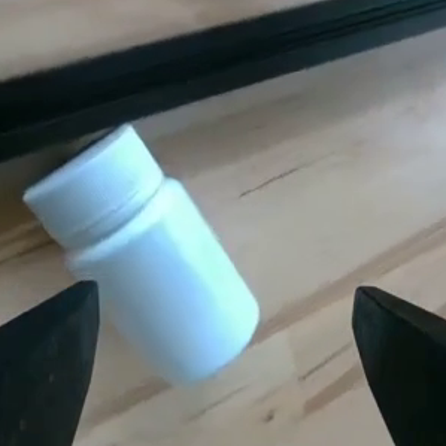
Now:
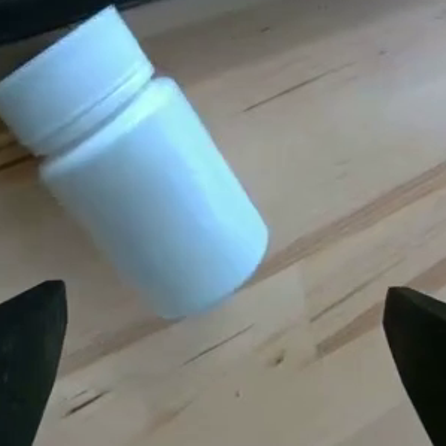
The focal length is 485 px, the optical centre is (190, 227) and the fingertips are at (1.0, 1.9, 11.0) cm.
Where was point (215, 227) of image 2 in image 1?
[214, 311]
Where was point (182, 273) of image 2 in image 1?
[185, 348]
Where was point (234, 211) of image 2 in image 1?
[229, 295]
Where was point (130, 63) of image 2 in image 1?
[144, 175]
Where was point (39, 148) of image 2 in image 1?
[67, 242]
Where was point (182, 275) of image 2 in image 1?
[185, 350]
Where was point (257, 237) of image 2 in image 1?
[249, 316]
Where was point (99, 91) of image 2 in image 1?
[118, 199]
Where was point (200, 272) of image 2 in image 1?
[199, 346]
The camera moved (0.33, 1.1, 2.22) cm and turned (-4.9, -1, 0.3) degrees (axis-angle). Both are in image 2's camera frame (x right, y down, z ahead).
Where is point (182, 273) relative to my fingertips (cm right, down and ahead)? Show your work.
Same point in image 1: (185, 348)
Lens distortion: small
Without the rotation = (185, 348) rotated by (4.9, 1, -0.3) degrees = (194, 305)
Disparity in y = 305 − 273 = 32 px
Pixels from centre = 305 − 227 = 78 px
Depth = (focal length × move down − pixels from centre × move ahead) ÷ disparity = (485 × 1.1 − 78 × 2.22) ÷ 32 = (533.5 − 173.16) ÷ 32 = 360.34 ÷ 32 = 11.3 cm
Right of the camera = (x − centre x) × depth ÷ focal length = (182 − 190) × 11.3 ÷ 485 = -0.2 cm
Down from the camera = (y − centre y) × depth ÷ focal length = (273 − 227) × 11.3 ÷ 485 = 1.1 cm
Offset = (right, down, depth) − fingertips = (-0.2, 1.1, 11.3) − (1.0, 1.9, 11.0) = (-1.2, -0.8, 0.3) cm
Between the fingers? maybe
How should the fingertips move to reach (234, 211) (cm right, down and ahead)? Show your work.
Same point in image 1: (229, 295)
Lens distortion: small
Without the rotation = (229, 295) rotated by (4.9, 1, -0.3) degrees = (237, 253)
Disparity in y = 253 − 211 = 42 px
Pixels from centre = 253 − 227 = 26 px
Depth = (focal length × move down − pixels from centre × move ahead) ÷ disparity = (485 × 1.1 − 26 × 2.22) ÷ 42 = (533.5 − 57.72) ÷ 42 = 475.78 ÷ 42 = 11.3 cm
Right of the camera = (x − centre x) × depth ÷ focal length = (234 − 190) × 11.3 ÷ 485 = 1.0 cm
Down from the camera = (y − centre y) × depth ÷ focal length = (211 − 227) × 11.3 ÷ 485 = -0.4 cm
Offset = (right, down, depth) − fingertips = (1.0, -0.4, 11.3) − (1.0, 1.9, 11.0) = (0.0, -2.3, 0.3) cm
Between the fingers? no
